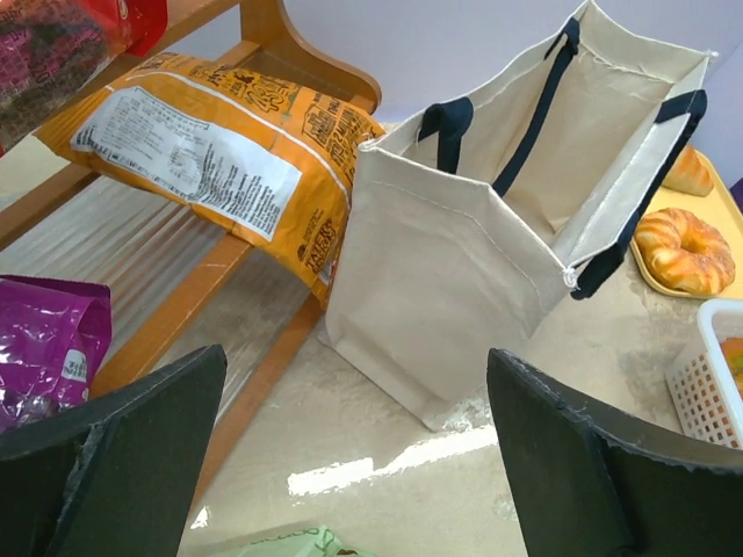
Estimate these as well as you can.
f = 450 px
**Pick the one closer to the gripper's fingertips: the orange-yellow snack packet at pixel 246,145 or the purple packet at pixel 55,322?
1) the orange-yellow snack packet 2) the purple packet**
2

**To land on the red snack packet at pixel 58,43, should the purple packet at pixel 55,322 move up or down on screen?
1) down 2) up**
2

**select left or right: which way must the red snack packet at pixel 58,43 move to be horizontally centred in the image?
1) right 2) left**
1

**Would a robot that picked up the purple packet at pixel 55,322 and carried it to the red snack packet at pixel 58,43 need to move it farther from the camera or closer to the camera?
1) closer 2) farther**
1

